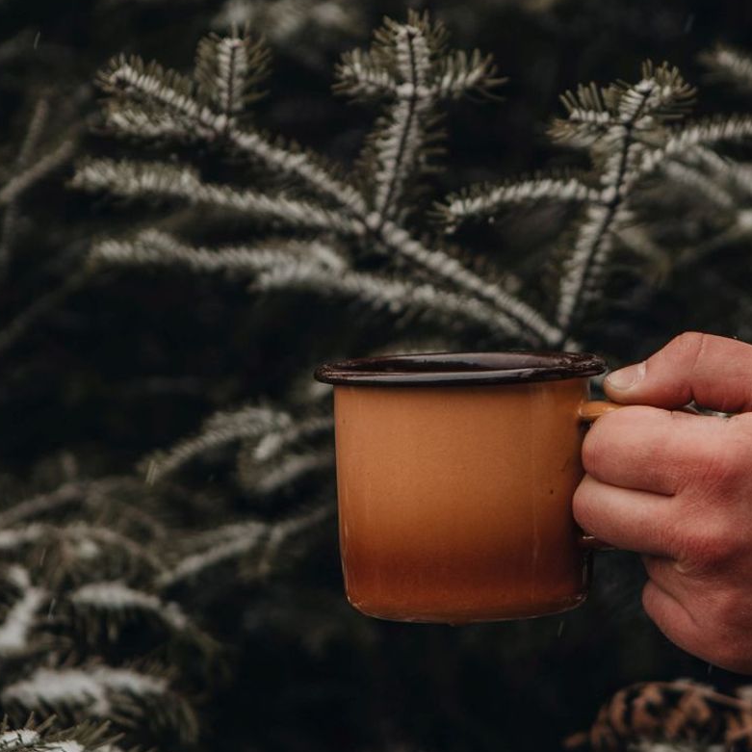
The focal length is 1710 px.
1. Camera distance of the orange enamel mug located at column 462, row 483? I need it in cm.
Depth: 51.8cm.
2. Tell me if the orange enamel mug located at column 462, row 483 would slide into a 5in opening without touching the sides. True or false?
true
